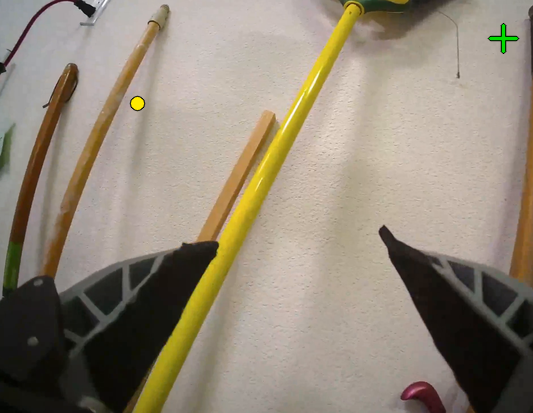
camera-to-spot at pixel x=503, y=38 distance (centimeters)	37
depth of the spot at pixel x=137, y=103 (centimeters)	54
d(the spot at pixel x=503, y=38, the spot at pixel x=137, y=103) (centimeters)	71
